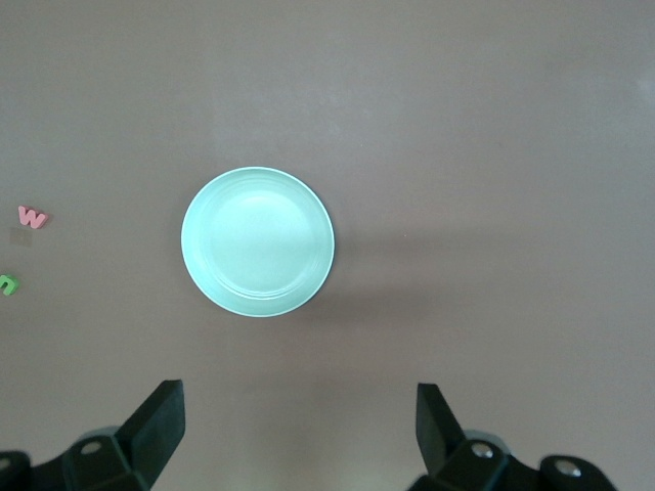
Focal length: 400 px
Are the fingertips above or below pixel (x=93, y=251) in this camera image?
below

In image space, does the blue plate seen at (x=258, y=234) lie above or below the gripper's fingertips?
above

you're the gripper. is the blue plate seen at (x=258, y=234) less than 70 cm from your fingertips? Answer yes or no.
yes

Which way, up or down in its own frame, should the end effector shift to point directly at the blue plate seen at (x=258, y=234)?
up

